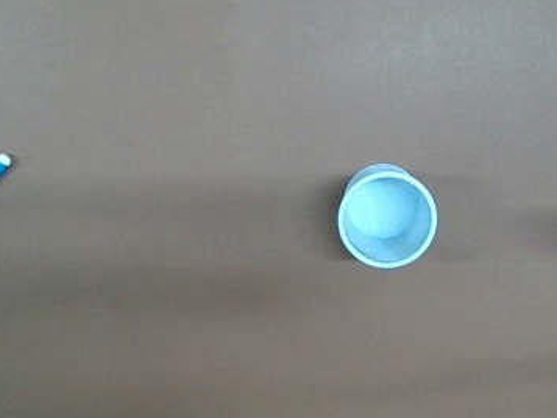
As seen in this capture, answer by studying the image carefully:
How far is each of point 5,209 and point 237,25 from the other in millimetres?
323

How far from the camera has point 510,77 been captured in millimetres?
608

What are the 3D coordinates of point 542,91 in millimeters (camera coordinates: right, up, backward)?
(272, 122, -607)

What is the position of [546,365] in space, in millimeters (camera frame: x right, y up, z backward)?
(303, -177, -656)

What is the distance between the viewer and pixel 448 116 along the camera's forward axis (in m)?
0.620

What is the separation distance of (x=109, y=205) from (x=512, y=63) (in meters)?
0.450

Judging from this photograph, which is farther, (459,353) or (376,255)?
(459,353)

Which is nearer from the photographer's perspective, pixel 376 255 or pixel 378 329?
pixel 376 255

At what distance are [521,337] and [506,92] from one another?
0.270 metres

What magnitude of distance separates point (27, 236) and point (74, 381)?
17.6 centimetres

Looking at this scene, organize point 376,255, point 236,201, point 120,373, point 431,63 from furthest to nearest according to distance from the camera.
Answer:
point 120,373
point 236,201
point 431,63
point 376,255

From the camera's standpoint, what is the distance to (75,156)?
66.2 centimetres

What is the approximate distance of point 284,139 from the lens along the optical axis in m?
0.640

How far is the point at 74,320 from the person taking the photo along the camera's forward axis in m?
0.695

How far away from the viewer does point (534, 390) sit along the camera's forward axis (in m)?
0.663

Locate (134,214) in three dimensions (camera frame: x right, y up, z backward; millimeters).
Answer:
(-154, -6, -668)

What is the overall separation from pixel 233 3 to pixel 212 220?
22.6 centimetres

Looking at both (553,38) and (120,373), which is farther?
(120,373)

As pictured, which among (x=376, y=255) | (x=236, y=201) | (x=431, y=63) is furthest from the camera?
(x=236, y=201)

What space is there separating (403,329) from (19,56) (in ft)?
1.651

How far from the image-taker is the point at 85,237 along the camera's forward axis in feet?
2.222

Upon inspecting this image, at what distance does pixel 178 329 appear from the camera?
0.686 metres

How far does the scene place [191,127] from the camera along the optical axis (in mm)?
646
